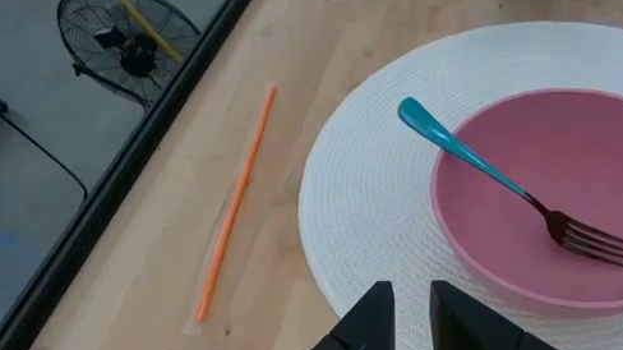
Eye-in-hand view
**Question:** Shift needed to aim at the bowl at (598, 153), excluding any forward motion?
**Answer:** Right by 5 inches, then up by 0 inches.

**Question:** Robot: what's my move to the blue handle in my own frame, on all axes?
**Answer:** Right by 1 inch, then up by 1 inch, then forward by 6 inches.

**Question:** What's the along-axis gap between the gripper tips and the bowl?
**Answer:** 7 inches.

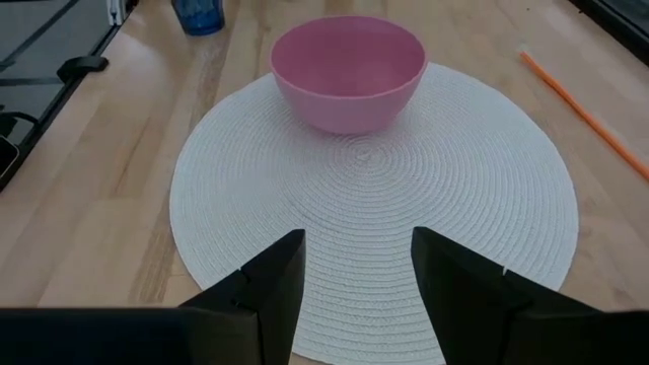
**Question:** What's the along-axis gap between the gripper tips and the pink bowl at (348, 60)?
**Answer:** 12 inches.

